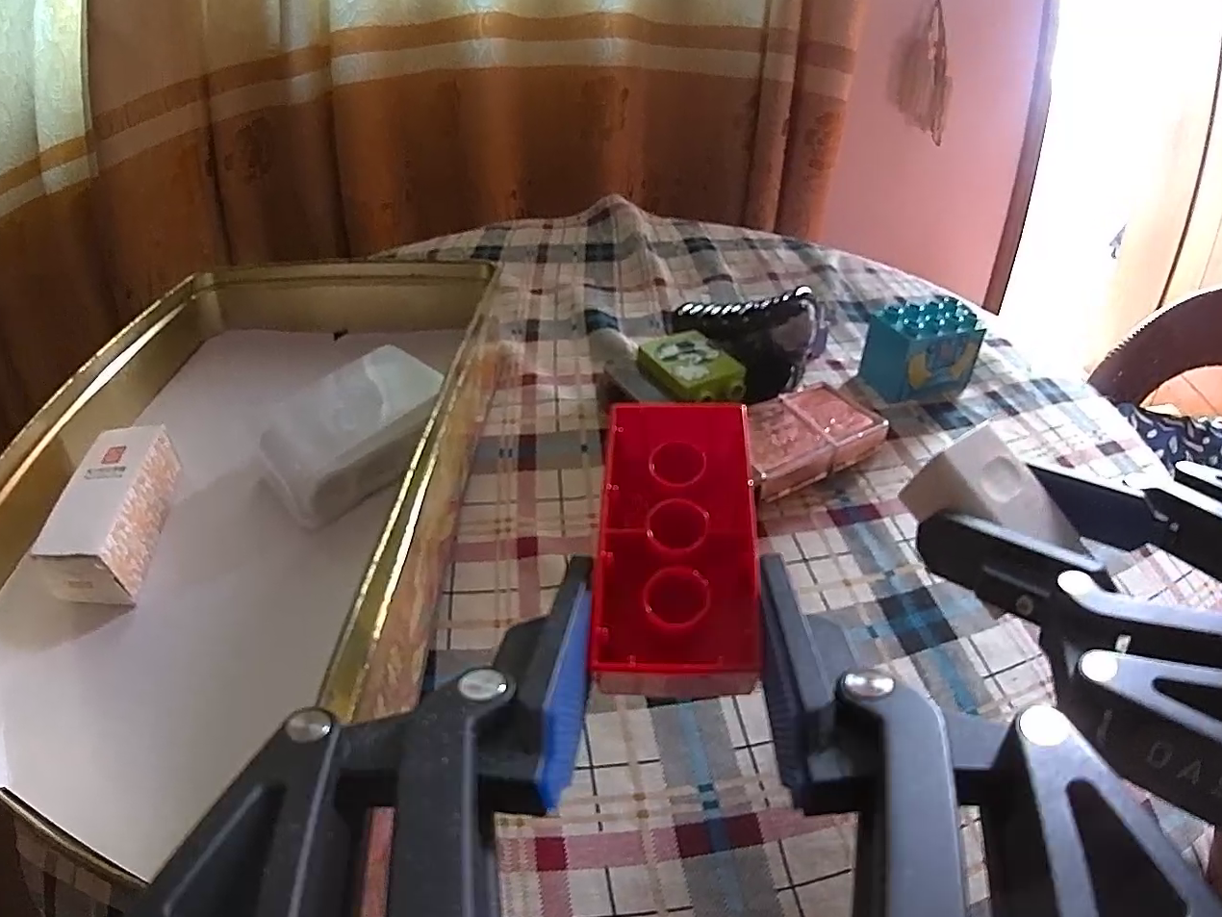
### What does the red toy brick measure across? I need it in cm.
3.0 centimetres

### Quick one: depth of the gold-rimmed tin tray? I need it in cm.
27.3 centimetres

